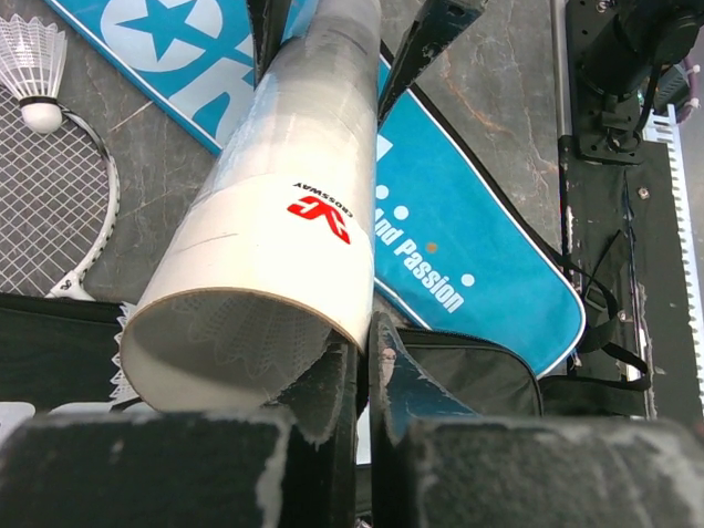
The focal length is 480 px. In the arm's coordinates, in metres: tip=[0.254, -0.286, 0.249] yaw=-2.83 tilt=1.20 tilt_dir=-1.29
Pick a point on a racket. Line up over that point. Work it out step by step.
Racket: pixel (6, 190)
Spot straight below the gripper: (340, 383)
Offset right in the image ≈ -0.266 m
Offset up in the image ≈ 0.146 m
Image right, in the arm's axes = (cos(yaw), sin(yaw)) = (cos(-2.83), sin(-2.83)) = (-0.952, -0.307)
Image up, in the arm's axes = (-sin(yaw), cos(yaw)) = (0.307, -0.952)
Move = offset right × image right + offset up × image up = -0.266 × (-0.952, -0.307) + 0.146 × (0.307, -0.952) = (0.298, -0.057) m
New position = tip + move = (0.254, -0.286) + (0.298, -0.057) = (0.552, -0.343) m
Distance to move = √(0.298² + (-0.057)²) = 0.303 m
Already lined up (within 0.02 m)? 0.303 ≥ 0.02, so no
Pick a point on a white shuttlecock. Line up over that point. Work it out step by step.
White shuttlecock: pixel (19, 47)
Spot straight below the gripper: (340, 383)
Offset right in the image ≈ -0.249 m
Offset up in the image ≈ 0.242 m
Image right, in the arm's axes = (cos(yaw), sin(yaw)) = (cos(-2.83), sin(-2.83)) = (-0.952, -0.307)
Image up, in the arm's axes = (-sin(yaw), cos(yaw)) = (0.307, -0.952)
Move = offset right × image right + offset up × image up = -0.249 × (-0.952, -0.307) + 0.242 × (0.307, -0.952) = (0.311, -0.154) m
New position = tip + move = (0.254, -0.286) + (0.311, -0.154) = (0.565, -0.440) m
Distance to move = √(0.311² + (-0.154)²) = 0.347 m
Already lined up (within 0.02 m)? 0.347 ≥ 0.02, so no
